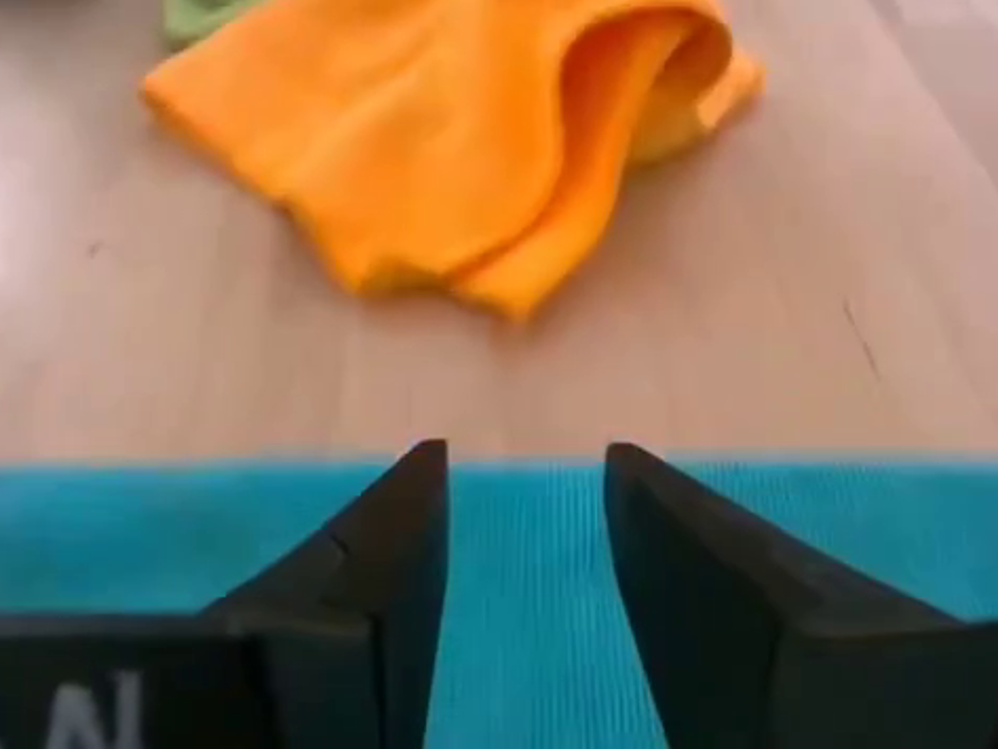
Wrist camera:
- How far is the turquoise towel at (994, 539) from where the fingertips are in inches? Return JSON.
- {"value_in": 5.4}
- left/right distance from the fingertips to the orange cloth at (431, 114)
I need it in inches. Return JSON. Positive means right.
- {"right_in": -0.9}
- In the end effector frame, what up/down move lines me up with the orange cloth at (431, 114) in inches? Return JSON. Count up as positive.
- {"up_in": 2.2}
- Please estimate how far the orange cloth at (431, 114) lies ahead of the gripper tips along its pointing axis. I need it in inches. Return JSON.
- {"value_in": 6.0}
